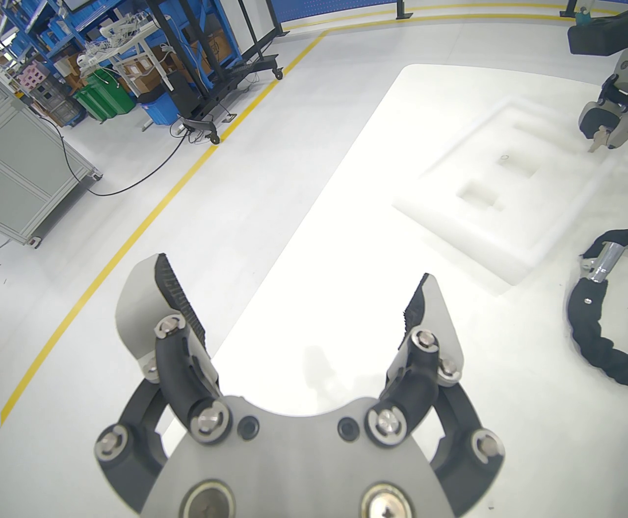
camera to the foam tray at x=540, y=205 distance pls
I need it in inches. 11.0in.
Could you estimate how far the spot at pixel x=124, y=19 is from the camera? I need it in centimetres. 151.3cm.
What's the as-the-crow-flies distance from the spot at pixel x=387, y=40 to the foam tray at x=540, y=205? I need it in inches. 107.7in.
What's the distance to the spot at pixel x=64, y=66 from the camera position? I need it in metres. 3.046m.
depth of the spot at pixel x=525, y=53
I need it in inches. 57.2in.
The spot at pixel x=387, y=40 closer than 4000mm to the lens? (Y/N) Y.
